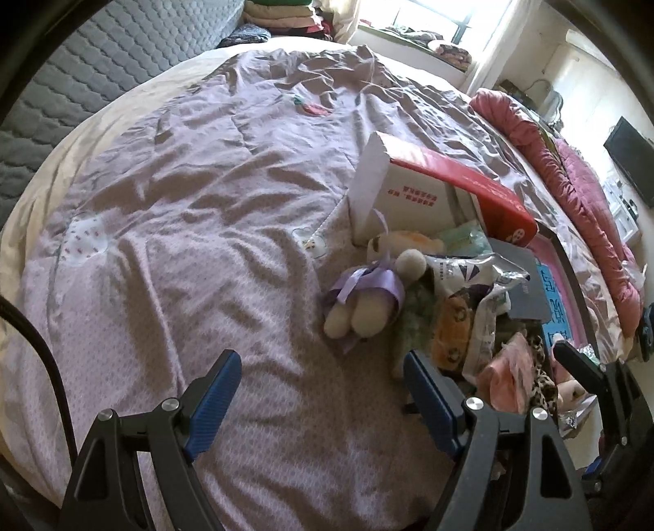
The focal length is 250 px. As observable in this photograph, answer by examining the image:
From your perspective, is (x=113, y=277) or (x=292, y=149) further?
(x=292, y=149)

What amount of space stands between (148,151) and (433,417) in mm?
315

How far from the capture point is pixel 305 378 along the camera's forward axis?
13.6cm

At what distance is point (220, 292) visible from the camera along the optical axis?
146mm

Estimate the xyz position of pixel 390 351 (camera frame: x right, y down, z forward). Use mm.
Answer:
(44, 44, 160)

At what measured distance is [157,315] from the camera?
0.127m

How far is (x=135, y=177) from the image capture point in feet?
0.551

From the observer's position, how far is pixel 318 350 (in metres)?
0.146

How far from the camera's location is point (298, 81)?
0.365 meters

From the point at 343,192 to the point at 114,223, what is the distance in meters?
0.213

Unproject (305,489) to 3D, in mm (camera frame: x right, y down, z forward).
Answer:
(-10, 112, 104)

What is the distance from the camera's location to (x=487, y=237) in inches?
7.18

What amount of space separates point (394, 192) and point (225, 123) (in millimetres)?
239

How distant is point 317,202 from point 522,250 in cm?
19.7

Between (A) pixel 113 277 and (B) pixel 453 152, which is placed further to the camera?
(B) pixel 453 152

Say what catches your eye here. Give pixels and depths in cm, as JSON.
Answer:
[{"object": "lilac quilt", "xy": [196, 228], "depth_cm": 17.2}, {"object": "red-and-white box", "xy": [433, 191], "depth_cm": 15.7}]

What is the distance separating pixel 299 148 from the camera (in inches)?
9.85

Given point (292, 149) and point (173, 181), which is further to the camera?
point (292, 149)
